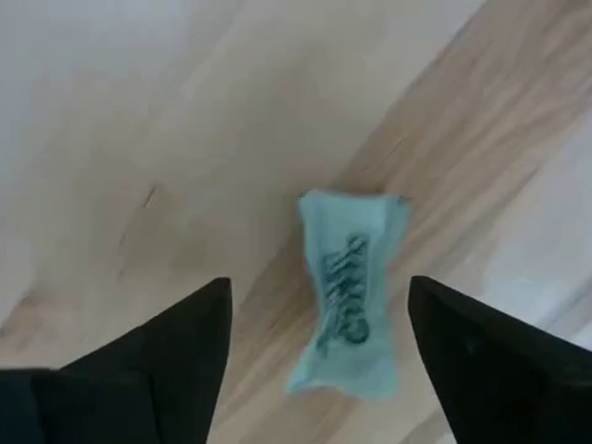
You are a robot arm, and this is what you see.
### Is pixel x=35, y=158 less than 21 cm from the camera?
Yep.

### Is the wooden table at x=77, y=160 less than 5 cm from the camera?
Nope.

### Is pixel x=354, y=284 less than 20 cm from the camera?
Yep.

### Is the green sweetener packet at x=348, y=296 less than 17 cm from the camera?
Yep.

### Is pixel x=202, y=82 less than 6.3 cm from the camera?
Nope.

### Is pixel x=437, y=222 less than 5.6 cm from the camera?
Nope.

